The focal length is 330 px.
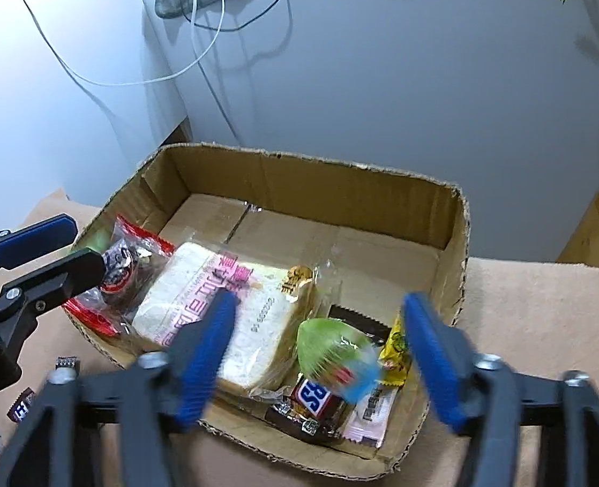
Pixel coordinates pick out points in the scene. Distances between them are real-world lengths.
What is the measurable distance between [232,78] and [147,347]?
58.5 cm

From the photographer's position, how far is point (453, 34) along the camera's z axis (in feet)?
1.315

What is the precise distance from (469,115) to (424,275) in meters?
0.435

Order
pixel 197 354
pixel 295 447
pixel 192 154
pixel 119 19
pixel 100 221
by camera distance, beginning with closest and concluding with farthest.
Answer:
pixel 197 354
pixel 295 447
pixel 100 221
pixel 192 154
pixel 119 19

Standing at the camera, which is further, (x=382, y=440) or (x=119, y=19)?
(x=119, y=19)

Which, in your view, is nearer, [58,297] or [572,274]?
[58,297]

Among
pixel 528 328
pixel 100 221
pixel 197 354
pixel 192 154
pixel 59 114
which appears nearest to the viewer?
pixel 197 354

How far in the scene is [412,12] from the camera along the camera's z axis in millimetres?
398

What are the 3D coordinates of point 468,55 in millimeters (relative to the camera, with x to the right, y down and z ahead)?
(272, -299, 418)

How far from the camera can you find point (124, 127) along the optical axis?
1.858 ft

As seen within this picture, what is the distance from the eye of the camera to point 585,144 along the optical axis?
0.436 m

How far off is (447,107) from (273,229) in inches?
17.04

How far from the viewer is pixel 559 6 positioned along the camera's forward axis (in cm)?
28.0

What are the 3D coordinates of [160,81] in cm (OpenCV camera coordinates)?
(-31.4, -34.9, 62.1)

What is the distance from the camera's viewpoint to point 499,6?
0.331 m

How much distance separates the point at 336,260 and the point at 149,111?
1.945 feet

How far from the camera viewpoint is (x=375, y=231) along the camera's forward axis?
24.4 cm

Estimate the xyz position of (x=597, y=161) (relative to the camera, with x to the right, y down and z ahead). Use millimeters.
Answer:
(600, -148, 446)

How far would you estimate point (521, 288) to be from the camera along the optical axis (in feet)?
0.655

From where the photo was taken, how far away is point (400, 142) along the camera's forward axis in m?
0.602

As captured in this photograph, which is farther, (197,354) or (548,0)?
(548,0)

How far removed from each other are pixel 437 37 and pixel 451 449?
536mm

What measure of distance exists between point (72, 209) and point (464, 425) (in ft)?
1.532
